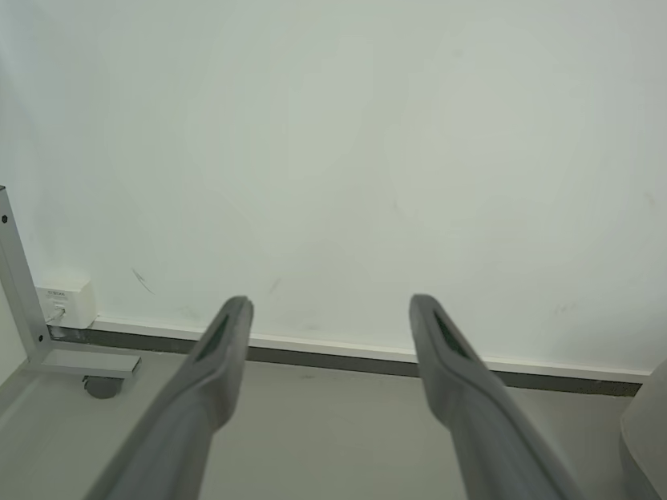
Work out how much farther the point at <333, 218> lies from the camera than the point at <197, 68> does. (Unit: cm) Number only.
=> 9
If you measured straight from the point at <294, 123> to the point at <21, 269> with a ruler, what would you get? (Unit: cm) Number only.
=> 49
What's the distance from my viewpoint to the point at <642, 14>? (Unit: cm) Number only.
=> 55
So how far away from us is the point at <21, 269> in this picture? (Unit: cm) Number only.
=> 59
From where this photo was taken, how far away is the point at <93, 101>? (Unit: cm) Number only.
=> 61
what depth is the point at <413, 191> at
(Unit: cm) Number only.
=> 66
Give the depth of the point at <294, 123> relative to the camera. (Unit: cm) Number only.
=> 62
